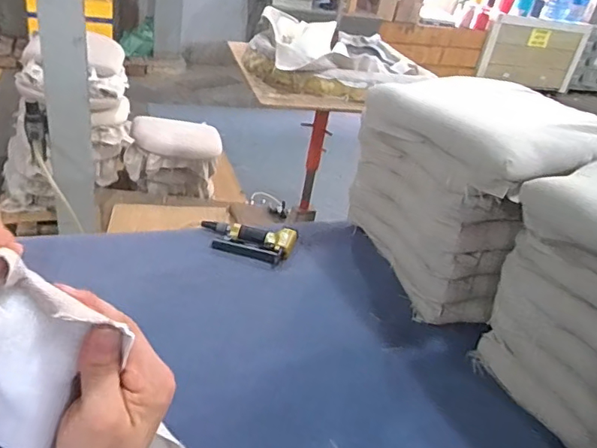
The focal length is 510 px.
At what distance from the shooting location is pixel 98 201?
7.851 ft

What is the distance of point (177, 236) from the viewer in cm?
131.5

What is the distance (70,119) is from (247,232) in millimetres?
710

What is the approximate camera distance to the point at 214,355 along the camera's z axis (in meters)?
1.02

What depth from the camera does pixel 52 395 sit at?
0.33m

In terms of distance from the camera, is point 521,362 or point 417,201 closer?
point 521,362

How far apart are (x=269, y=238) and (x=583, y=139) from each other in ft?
2.42

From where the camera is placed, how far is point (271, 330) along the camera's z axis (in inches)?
43.99

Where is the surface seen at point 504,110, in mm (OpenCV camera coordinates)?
(451, -249, 1123)

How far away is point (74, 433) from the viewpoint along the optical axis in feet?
1.06

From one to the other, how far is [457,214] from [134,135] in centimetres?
195.7

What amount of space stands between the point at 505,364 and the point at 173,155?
189.9 cm

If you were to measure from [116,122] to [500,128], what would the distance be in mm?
1900

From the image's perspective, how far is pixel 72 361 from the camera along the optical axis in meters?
0.34

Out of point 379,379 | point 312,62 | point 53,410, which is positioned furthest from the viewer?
point 312,62

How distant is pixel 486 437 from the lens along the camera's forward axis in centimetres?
91.9

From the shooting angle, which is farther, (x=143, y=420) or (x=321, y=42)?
(x=321, y=42)

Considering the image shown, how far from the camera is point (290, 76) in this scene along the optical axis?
5.337 feet

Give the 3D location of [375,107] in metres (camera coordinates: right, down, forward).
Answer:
(0.179, -0.269, 1.185)

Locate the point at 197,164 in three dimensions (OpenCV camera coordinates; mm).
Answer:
(-509, -296, 2556)

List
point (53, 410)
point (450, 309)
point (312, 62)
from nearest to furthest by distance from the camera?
point (53, 410) → point (450, 309) → point (312, 62)

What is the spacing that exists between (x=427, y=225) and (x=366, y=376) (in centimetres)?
33.9

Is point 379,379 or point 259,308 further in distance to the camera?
point 259,308
